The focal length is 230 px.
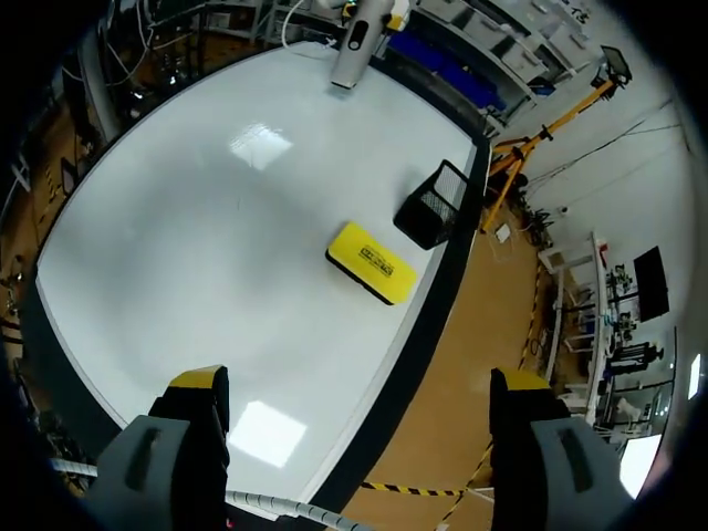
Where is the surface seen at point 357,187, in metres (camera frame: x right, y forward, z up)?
(-0.003, 0.325, 0.121)

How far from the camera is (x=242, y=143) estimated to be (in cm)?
27.6

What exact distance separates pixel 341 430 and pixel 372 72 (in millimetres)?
750

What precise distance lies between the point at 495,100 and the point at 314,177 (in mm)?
1828

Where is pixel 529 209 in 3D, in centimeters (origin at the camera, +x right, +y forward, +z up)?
(188.9, 203.4, 68.2)

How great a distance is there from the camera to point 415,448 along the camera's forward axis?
101.0 cm

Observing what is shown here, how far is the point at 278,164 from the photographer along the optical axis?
0.288 m

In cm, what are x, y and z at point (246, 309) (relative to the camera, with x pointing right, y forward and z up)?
(-12.4, 23.1, -4.2)

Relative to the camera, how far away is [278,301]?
0.246 m

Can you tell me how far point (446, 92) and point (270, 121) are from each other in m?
1.705

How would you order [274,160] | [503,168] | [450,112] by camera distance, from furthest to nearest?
[503,168]
[450,112]
[274,160]

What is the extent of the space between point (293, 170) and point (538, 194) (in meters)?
2.690

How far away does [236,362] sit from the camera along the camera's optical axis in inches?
8.32

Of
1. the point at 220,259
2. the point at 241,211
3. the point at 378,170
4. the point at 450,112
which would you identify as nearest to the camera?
the point at 220,259

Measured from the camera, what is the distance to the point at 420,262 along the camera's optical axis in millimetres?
331

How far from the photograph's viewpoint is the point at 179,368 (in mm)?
183

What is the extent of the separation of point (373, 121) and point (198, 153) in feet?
1.038

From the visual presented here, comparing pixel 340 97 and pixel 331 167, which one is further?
pixel 340 97

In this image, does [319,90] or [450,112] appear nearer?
[319,90]

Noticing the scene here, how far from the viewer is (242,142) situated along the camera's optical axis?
277 millimetres

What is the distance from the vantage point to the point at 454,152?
0.454 m

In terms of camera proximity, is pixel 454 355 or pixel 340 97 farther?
pixel 454 355

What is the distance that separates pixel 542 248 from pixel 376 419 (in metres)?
2.750
